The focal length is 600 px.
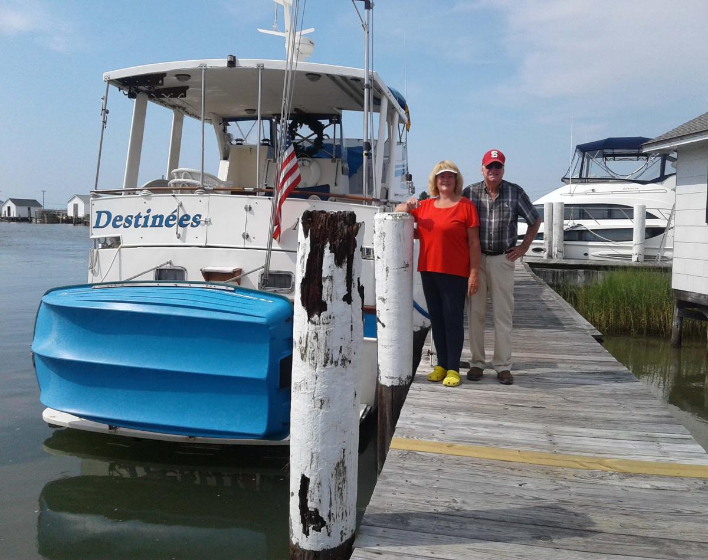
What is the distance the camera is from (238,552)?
166 inches

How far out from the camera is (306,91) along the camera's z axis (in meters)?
7.75

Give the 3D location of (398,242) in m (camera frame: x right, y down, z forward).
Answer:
(0.32, -0.27, 4.24)

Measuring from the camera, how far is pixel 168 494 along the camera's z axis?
4980mm

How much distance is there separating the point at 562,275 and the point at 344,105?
1004 cm

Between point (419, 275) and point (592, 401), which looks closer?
point (592, 401)

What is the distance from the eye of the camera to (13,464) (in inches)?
221

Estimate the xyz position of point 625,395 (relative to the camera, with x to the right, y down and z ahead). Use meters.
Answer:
(2.07, 0.88, 4.57)

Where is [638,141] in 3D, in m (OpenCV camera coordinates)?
(9.73, -4.75, 20.47)

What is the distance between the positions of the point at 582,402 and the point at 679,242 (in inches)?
291

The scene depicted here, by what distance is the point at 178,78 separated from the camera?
23.2 ft

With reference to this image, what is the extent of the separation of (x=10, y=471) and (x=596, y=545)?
5.11 m

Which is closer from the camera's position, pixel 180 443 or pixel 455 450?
pixel 455 450

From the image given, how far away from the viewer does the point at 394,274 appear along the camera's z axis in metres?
4.28

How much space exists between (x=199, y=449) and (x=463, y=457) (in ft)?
10.5

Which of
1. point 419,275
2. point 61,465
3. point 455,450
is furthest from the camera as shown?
point 419,275

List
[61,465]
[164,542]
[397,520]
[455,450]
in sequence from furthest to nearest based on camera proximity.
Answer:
[61,465] → [164,542] → [455,450] → [397,520]

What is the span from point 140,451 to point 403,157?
608cm

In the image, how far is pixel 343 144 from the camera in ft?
29.3

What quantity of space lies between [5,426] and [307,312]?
225 inches

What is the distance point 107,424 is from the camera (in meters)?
4.79

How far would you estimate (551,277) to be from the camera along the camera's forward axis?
16359 millimetres
